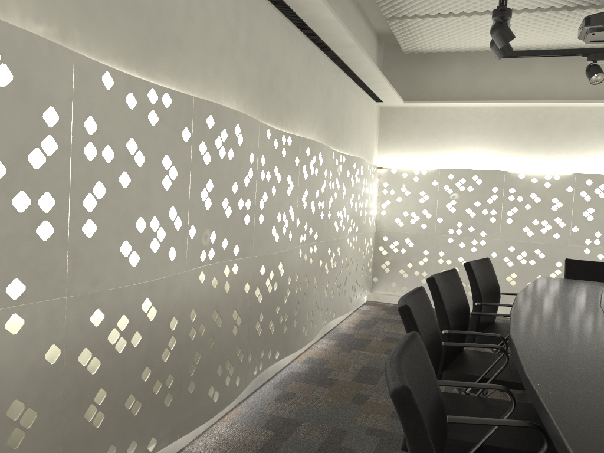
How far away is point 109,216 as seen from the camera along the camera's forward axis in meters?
1.54

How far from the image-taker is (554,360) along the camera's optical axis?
143 centimetres

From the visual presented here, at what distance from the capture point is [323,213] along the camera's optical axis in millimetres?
3596

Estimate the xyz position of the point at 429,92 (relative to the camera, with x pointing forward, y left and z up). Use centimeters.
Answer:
(525, -128, 135)

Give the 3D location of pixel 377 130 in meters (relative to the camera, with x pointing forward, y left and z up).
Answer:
(5.39, -0.78, 0.99)

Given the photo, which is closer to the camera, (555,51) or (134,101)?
(134,101)

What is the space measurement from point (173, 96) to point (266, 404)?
1.61 meters

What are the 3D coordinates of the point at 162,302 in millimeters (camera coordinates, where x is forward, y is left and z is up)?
(1814, 484, -265)

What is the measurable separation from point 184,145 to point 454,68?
13.1 ft

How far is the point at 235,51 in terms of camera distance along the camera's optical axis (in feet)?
7.66

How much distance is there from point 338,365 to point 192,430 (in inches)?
55.5

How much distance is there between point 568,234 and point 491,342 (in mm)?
2468

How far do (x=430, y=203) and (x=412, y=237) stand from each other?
38cm

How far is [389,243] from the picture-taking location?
5284 mm

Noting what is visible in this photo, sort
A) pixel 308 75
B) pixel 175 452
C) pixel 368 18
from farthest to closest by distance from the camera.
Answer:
pixel 368 18 → pixel 308 75 → pixel 175 452

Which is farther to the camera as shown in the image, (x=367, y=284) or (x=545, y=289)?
(x=367, y=284)

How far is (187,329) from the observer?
201 cm

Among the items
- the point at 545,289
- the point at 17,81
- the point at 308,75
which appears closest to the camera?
the point at 17,81

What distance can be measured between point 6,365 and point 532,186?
4637 millimetres

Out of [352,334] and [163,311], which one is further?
[352,334]

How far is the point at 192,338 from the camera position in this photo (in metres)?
2.17

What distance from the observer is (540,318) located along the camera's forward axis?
1.97 m

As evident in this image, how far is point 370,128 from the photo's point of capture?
5.04 meters
